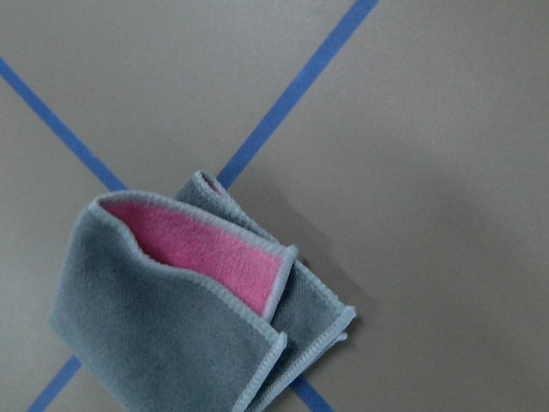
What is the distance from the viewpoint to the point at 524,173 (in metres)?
0.183

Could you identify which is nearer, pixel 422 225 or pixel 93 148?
pixel 422 225

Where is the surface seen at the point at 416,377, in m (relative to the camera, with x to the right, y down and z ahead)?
(0.070, 0.085, 0.195)

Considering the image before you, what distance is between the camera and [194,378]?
213mm

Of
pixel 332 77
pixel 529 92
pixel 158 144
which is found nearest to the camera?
pixel 529 92

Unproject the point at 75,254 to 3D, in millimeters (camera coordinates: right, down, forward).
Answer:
(-105, 26, 208)

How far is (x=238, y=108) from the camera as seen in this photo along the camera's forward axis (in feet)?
0.755

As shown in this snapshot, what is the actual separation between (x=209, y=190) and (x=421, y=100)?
4.68 inches

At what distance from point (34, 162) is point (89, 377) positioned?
0.152 m

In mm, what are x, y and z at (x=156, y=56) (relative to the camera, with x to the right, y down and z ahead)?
(-75, -94, 249)

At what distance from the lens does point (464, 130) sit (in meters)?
0.192

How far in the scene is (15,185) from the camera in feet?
0.936

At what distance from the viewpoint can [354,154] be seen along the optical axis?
0.208 meters

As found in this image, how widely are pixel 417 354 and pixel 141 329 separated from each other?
0.476ft

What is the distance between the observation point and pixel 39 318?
27.5cm

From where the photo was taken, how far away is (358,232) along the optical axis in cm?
20.6

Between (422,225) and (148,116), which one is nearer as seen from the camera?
(422,225)

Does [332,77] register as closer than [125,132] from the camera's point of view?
Yes

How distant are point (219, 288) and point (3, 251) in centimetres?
18.6

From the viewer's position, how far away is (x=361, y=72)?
0.683 ft

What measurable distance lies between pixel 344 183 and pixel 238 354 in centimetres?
10.6

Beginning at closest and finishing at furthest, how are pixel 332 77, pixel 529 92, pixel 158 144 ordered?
pixel 529 92 < pixel 332 77 < pixel 158 144

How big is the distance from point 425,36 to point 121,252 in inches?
7.51
